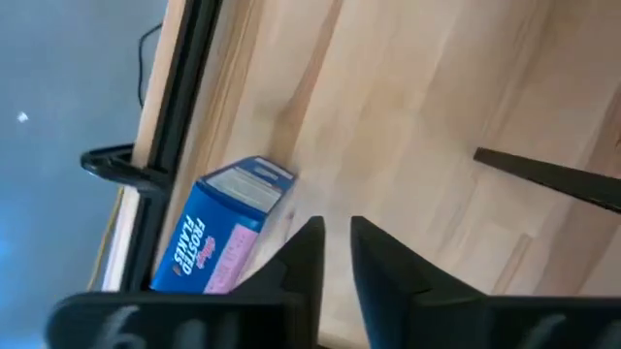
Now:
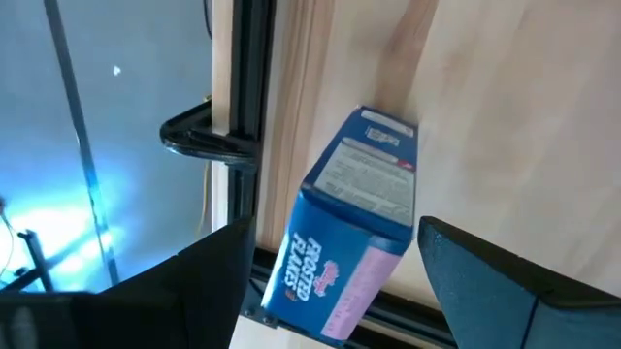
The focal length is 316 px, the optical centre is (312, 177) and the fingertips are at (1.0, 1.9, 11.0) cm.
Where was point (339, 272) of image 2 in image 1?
[215, 246]
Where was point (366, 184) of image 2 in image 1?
[243, 190]
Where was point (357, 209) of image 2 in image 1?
[233, 199]
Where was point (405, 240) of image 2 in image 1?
[261, 220]
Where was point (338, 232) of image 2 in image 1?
[217, 212]
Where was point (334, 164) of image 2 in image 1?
[224, 176]
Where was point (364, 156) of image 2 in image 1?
[247, 178]
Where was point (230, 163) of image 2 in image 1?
[142, 189]
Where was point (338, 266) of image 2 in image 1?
[215, 240]
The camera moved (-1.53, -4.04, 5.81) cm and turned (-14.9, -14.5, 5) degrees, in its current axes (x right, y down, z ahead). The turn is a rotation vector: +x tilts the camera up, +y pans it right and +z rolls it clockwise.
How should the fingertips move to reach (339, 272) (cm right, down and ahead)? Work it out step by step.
Same point in image 1: (215, 246)
Lens distortion: small
Corrected for the turn = (215, 246) rotated by (14.9, 14.5, -5) degrees = (302, 166)
Parallax in y = 166 − 272 = -106 px
Pixels from centre = 166 − 177 = -11 px
Depth = (focal length × move down − pixels from centre × move ahead) ÷ parallax = (316 × (-4.04) − (-11) × 5.81) ÷ (-106) = (-1276.64 − (-63.91)) ÷ (-106) = -1212.73 ÷ (-106) = 11.4 cm
Right of the camera = (x − centre x) × depth ÷ focal length = (339 − 312) × 11.4 ÷ 316 = 1.0 cm
Down from the camera = (y − centre y) × depth ÷ focal length = (272 − 177) × 11.4 ÷ 316 = 3.4 cm
Offset = (right, down, depth) − fingertips = (1.0, 3.4, 11.4) − (1.0, 1.9, 11.0) = (0.0, 1.5, 0.4) cm
Between the fingers? maybe
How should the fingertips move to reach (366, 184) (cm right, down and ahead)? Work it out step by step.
Same point in image 1: (243, 190)
Lens distortion: small
Corrected for the turn = (243, 190) rotated by (14.9, 14.5, -5) degrees = (322, 110)
Parallax in y = 110 − 184 = -74 px
Pixels from centre = 110 − 177 = -67 px
Depth = (focal length × move down − pixels from centre × move ahead) ÷ parallax = (316 × (-4.04) − (-67) × 5.81) ÷ (-74) = (-1276.64 − (-389.27)) ÷ (-74) = -887.37 ÷ (-74) = 12.0 cm
Right of the camera = (x − centre x) × depth ÷ focal length = (366 − 312) × 12.0 ÷ 316 = 2.1 cm
Down from the camera = (y − centre y) × depth ÷ focal length = (184 − 177) × 12.0 ÷ 316 = 0.3 cm
Offset = (right, down, depth) − fingertips = (2.1, 0.3, 12.0) − (1.0, 1.9, 11.0) = (1.1, -1.6, 1.0) cm
Between the fingers? no
